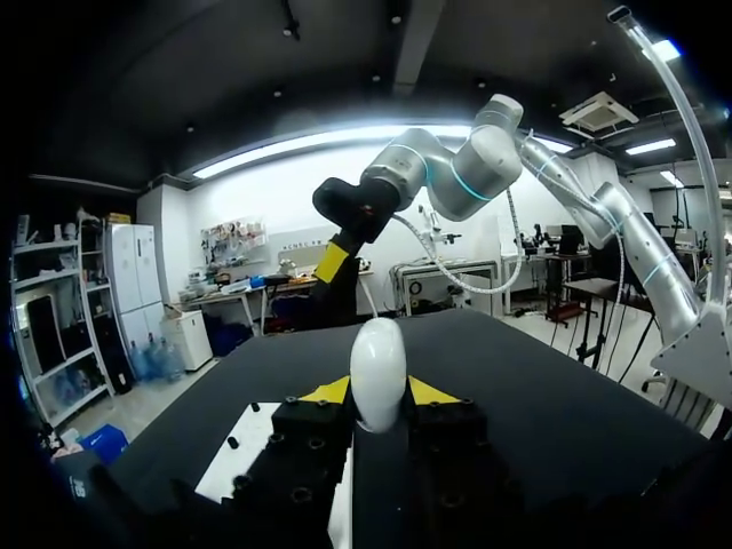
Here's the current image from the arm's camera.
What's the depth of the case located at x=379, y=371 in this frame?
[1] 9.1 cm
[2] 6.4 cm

1

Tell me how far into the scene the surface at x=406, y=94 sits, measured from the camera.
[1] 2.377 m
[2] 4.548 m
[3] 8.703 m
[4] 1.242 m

1

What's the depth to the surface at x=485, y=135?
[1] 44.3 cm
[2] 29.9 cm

2

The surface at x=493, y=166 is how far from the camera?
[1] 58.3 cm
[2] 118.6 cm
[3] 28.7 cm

3

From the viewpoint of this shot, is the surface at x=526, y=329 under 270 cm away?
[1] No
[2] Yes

2

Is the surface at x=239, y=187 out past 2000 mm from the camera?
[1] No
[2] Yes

2

